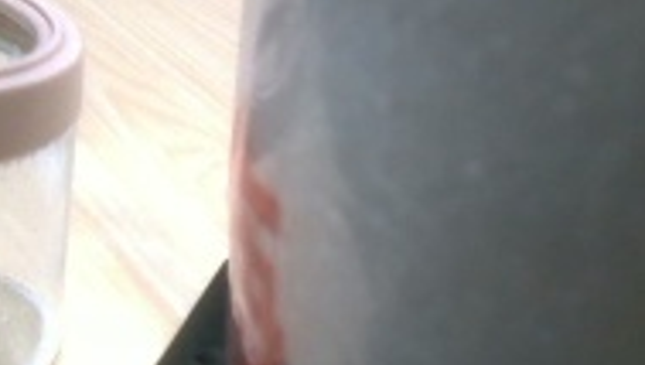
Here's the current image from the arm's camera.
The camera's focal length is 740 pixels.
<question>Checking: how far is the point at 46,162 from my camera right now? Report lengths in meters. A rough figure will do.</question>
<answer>~0.17m</answer>
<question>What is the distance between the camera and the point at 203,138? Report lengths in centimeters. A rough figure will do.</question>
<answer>~36cm</answer>
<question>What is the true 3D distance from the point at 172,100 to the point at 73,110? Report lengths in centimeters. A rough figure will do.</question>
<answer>~21cm</answer>
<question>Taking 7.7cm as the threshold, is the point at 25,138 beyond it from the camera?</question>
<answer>Yep</answer>
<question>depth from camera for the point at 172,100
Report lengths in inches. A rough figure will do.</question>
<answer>~15in</answer>
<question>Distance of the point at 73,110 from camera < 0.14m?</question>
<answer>Nope</answer>
